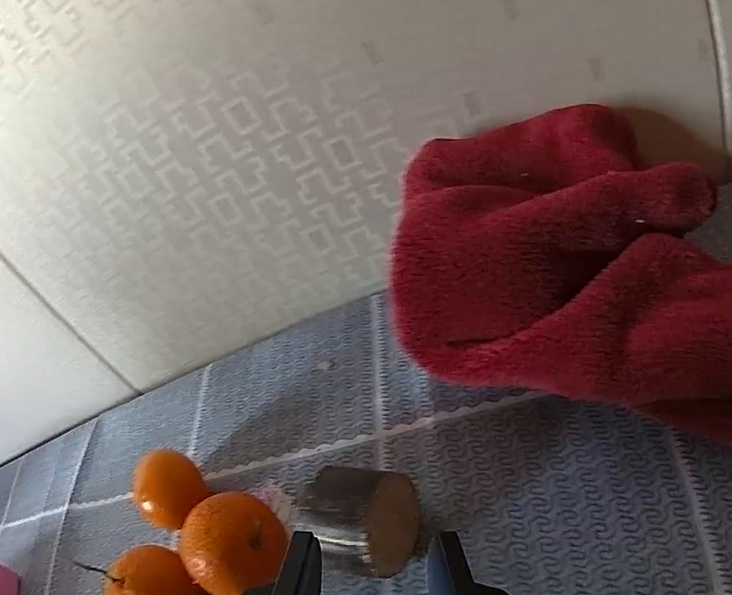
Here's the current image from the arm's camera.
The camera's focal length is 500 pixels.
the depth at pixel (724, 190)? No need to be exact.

Its depth is about 22 centimetres.

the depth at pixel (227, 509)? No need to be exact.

Its depth is about 15 centimetres.

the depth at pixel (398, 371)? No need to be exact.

Its depth is about 22 centimetres.

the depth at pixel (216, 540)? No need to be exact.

Its depth is about 15 centimetres.

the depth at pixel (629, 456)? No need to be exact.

Its depth is about 14 centimetres.

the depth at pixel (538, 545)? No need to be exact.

Its depth is about 13 centimetres.

